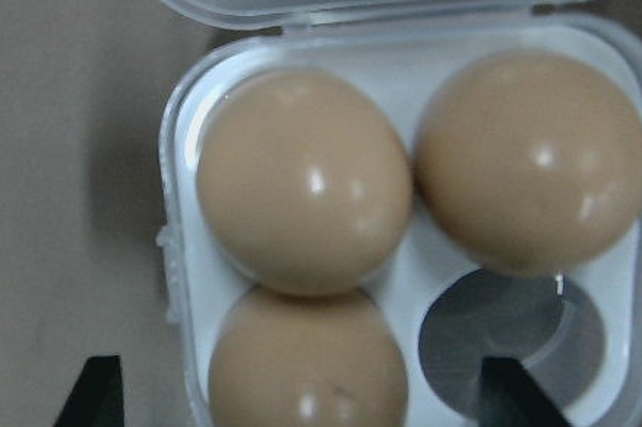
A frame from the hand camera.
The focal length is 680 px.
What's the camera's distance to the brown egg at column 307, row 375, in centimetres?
12.8 centimetres
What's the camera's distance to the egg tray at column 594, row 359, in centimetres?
15.2 centimetres
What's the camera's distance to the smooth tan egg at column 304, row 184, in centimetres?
11.8 centimetres
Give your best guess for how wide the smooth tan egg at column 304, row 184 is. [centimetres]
4.3 centimetres
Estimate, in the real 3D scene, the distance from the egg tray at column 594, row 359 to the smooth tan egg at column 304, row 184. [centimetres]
8.6 centimetres
